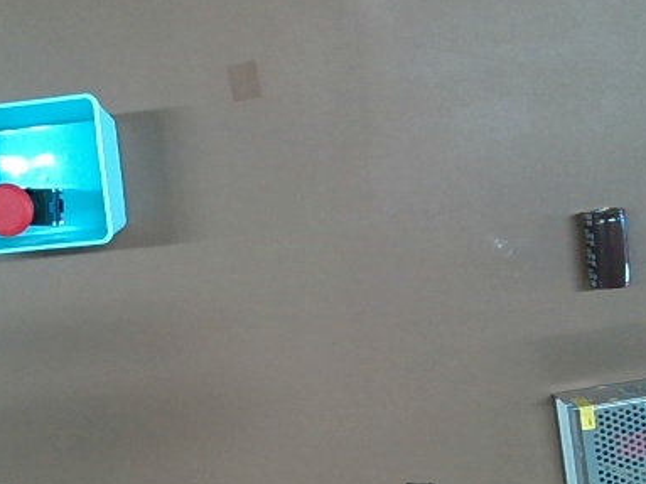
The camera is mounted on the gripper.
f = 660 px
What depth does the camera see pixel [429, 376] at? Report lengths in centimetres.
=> 55.1 centimetres.
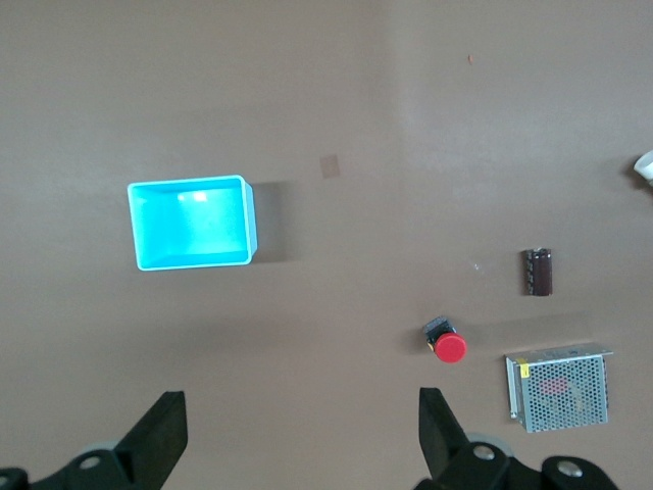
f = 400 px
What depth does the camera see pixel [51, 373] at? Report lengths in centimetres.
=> 58.5 centimetres.
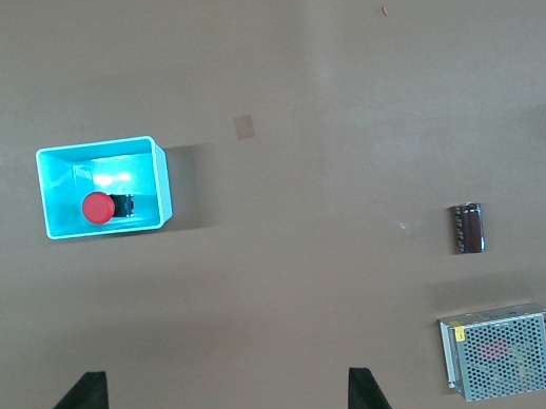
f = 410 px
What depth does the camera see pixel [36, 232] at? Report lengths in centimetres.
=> 54.5 centimetres.
